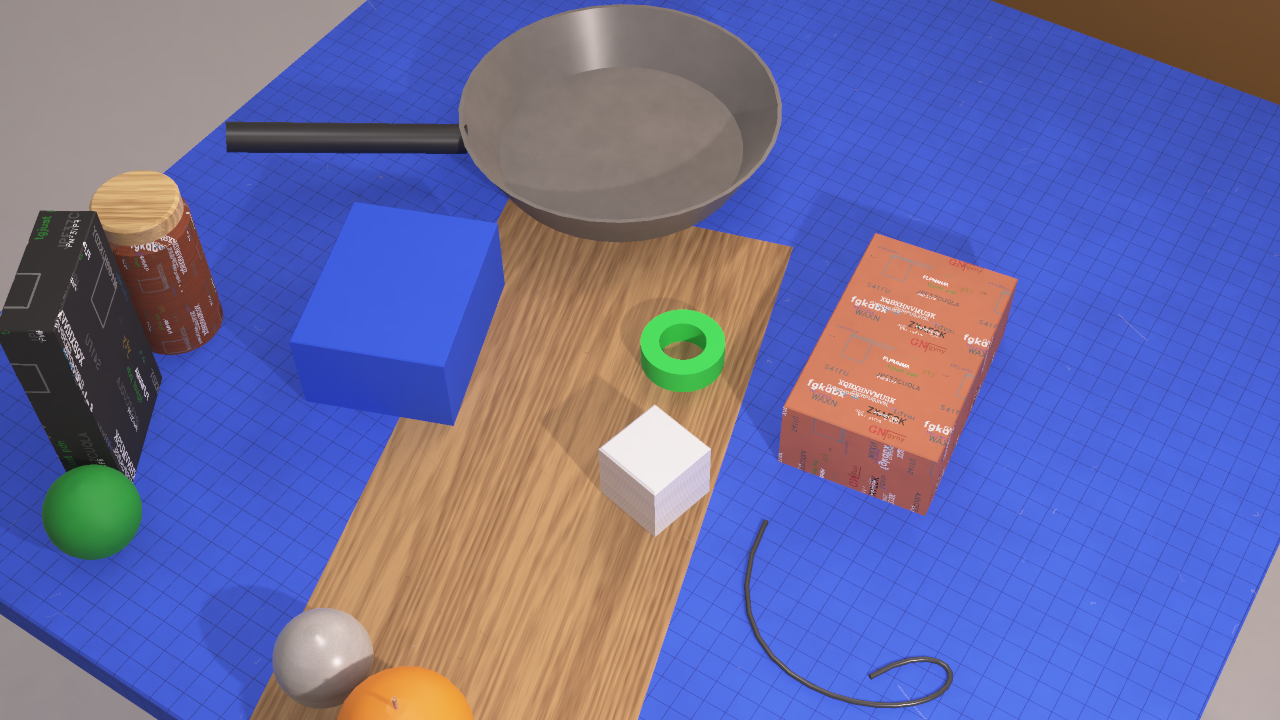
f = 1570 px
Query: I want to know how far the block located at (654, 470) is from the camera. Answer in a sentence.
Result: The distance between the camera and the block located at (654, 470) comes out to 95.3 centimeters.
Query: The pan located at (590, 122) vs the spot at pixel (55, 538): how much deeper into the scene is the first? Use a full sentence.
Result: The additional distance from the camera to the pan located at (590, 122), beyond the spot at pixel (55, 538), is 27.4 centimeters.
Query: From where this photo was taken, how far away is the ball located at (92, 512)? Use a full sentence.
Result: The image puts the ball located at (92, 512) at a depth of 93.5 centimeters.
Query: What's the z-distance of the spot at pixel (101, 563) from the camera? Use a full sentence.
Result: Along the camera's viewing axis, the spot at pixel (101, 563) is 97.3 centimeters out.
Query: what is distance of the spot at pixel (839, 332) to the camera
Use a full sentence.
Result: From where the picture was taken, the spot at pixel (839, 332) is about 100.7 centimeters away.
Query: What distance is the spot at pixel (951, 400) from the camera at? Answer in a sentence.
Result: The distance between the camera and the spot at pixel (951, 400) comes out to 97.1 centimeters.
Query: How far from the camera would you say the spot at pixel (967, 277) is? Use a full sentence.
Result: From the viewpoint of this photo, the spot at pixel (967, 277) is 103.5 centimeters away.
